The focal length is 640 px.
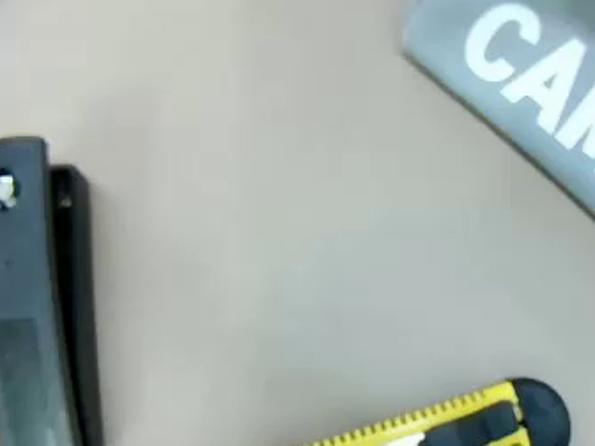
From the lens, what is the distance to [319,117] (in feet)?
0.862

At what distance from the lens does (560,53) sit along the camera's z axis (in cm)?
21.4

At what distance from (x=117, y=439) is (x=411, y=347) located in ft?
0.397

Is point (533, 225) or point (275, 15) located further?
point (275, 15)

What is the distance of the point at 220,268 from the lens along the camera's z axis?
0.823 feet

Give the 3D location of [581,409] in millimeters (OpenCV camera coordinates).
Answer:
(112, 73, 231)

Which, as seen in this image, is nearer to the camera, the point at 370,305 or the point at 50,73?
the point at 370,305

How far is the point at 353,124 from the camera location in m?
0.261

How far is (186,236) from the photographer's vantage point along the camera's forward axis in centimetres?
25.4

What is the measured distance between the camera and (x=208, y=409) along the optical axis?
23.9 centimetres

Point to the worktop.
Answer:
[275,169]

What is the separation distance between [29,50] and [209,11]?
8.6 centimetres

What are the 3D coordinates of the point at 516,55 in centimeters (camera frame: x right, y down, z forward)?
(7.9, -6.4, 22.6)

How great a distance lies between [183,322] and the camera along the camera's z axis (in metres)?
0.247

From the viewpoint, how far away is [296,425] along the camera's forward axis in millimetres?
236

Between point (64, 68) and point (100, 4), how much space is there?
0.034 meters

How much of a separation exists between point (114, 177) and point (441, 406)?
16.0 centimetres

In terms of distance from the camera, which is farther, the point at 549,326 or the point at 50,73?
the point at 50,73
